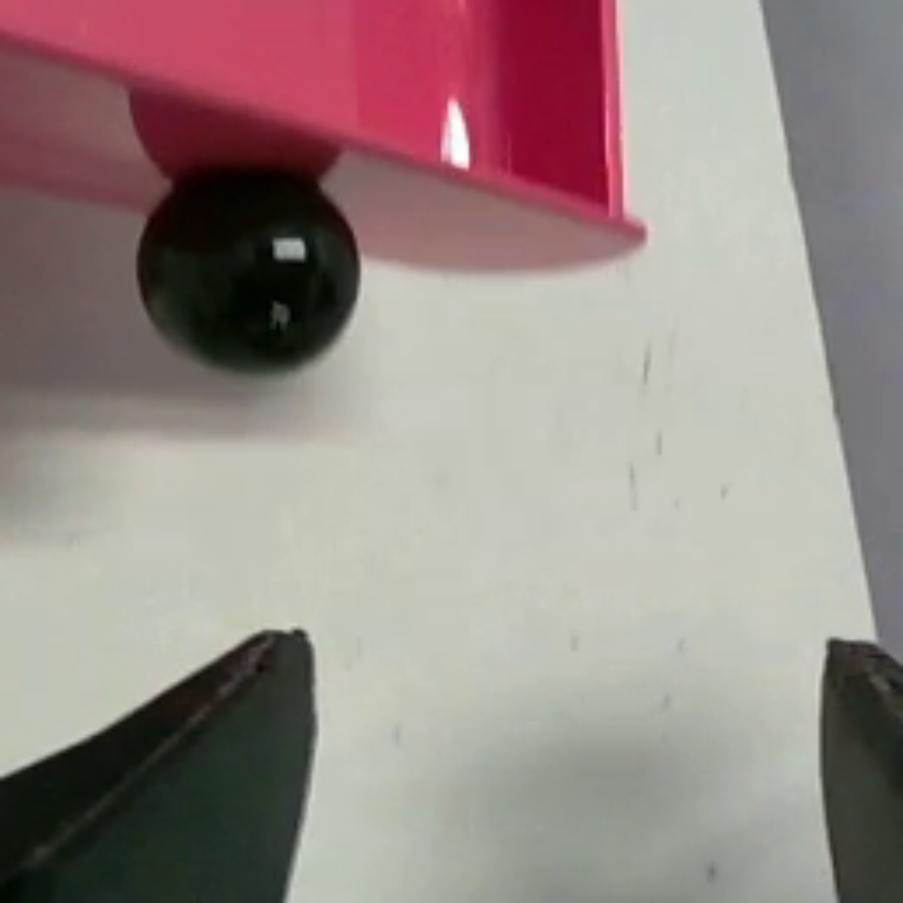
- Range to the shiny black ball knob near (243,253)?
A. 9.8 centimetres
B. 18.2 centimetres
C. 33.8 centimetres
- B. 18.2 centimetres
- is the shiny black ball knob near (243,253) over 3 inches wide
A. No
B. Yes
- A. No
